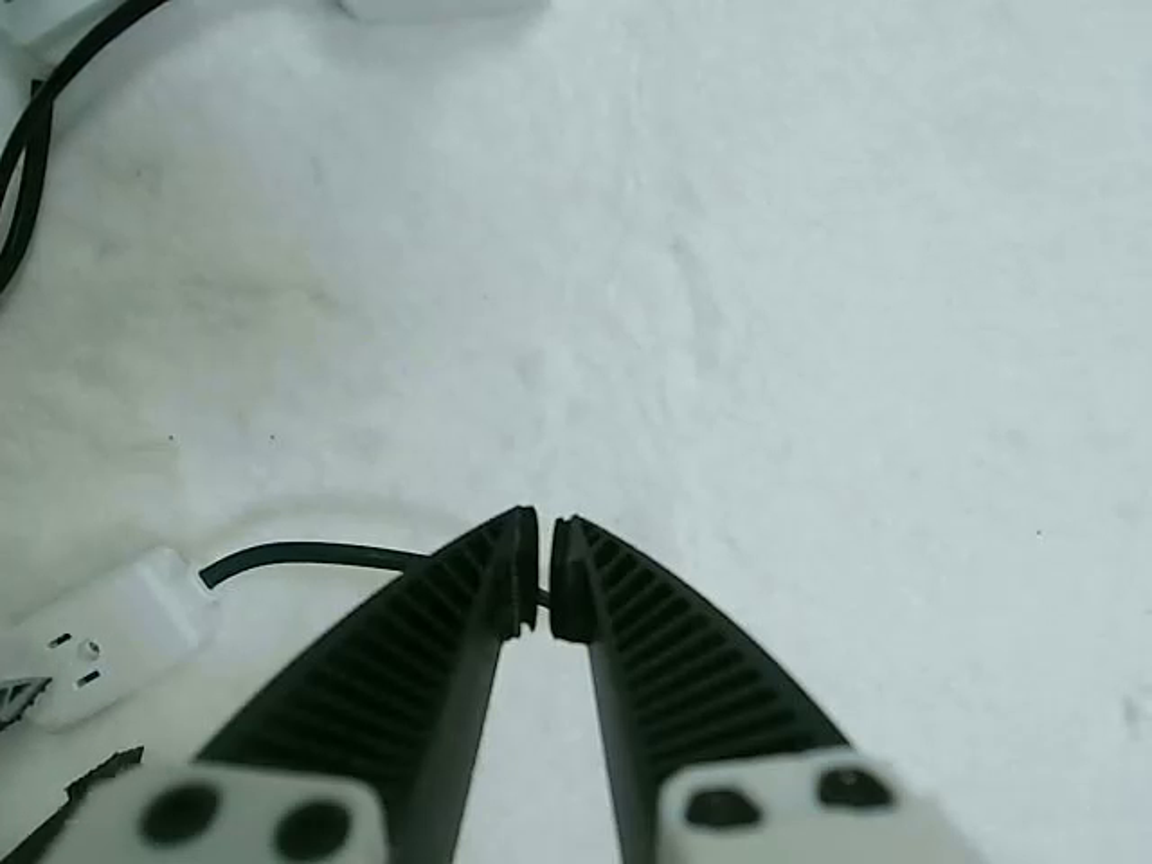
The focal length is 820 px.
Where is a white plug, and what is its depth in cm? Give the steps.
Pixel: (105, 639)
Opposite edges: (83, 589), (137, 689)
Span in the image = sqrt((137 - 83)**2 + (689 - 589)**2) = 114 px
Physical span ~ 3.2 cm
Distance = focal length * physical span / span in the image = 820 * 3.2 / 114 = 23.0 cm
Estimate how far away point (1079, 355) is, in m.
0.208
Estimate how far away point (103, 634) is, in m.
0.225
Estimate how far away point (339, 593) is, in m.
0.224
